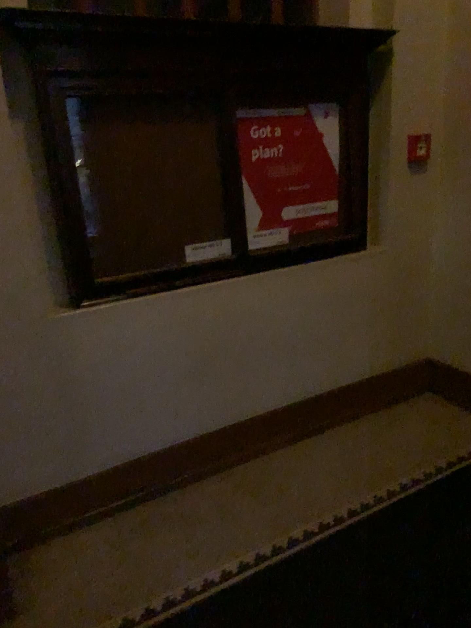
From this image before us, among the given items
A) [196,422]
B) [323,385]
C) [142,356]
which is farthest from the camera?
[323,385]

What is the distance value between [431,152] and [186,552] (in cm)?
241

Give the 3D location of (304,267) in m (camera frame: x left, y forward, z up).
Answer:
(-0.36, 2.67, 0.20)

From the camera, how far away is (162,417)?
2.43m

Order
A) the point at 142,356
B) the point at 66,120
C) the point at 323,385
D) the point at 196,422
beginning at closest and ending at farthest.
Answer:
1. the point at 66,120
2. the point at 142,356
3. the point at 196,422
4. the point at 323,385

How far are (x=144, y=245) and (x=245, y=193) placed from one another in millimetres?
554

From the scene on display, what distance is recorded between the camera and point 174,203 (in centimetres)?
236

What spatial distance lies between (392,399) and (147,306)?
1723 millimetres

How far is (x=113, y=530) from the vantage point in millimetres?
2268

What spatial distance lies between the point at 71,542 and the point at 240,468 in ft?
2.84

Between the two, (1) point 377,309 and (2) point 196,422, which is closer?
(2) point 196,422

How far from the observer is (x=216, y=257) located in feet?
8.02

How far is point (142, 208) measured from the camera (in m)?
2.29

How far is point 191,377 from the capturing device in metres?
2.47

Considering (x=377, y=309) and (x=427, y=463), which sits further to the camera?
(x=377, y=309)

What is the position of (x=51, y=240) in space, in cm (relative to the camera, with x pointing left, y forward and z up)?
(75, 214, 27)

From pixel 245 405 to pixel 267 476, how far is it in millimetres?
364

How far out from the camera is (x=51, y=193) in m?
2.10

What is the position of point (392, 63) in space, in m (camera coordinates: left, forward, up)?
(-0.80, 2.65, 1.24)

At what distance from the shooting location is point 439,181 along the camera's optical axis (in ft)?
9.82

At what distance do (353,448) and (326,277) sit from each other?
36.3 inches

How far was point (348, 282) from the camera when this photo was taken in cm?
284

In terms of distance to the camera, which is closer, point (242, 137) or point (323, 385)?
point (242, 137)
